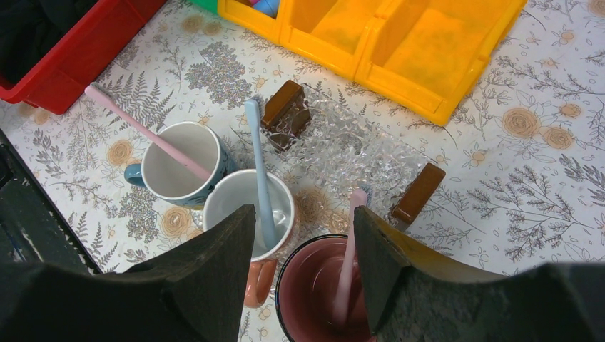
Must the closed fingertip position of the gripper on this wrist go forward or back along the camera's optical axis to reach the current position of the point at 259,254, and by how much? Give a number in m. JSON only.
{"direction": "forward", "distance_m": 0.116}

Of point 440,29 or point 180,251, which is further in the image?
point 440,29

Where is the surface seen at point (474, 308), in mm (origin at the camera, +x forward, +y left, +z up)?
(48, -27, -21)

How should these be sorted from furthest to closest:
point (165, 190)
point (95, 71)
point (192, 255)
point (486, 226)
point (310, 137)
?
point (95, 71)
point (310, 137)
point (486, 226)
point (165, 190)
point (192, 255)

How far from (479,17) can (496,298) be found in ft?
1.519

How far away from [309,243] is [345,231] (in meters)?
0.128

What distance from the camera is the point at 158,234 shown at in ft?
1.287

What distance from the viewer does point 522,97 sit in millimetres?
369

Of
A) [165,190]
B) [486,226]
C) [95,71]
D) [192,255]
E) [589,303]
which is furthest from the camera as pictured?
[95,71]

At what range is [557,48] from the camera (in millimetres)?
382

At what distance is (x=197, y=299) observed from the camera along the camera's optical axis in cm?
7.2

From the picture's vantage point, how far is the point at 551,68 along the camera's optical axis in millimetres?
375

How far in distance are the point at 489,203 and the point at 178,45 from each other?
1.635ft

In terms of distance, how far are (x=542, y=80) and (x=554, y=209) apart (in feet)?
0.527

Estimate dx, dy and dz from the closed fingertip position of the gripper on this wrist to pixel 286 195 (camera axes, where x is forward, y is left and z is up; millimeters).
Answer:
(124, 16, 0)

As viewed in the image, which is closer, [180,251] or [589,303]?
[589,303]

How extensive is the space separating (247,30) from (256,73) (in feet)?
0.276

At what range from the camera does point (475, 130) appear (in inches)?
14.39

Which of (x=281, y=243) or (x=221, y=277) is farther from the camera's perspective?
(x=281, y=243)

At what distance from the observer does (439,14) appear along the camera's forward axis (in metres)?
0.424

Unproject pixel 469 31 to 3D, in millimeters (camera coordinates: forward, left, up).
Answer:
(409, -220, 191)

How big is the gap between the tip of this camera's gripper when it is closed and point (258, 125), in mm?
111

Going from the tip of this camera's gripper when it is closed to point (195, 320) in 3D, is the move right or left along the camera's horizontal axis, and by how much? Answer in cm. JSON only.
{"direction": "left", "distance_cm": 2.5}

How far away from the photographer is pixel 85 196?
431mm

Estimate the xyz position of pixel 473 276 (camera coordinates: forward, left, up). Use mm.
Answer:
(65, -35, -22)

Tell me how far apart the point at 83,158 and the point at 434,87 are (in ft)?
1.656

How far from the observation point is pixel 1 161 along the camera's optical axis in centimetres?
47.2
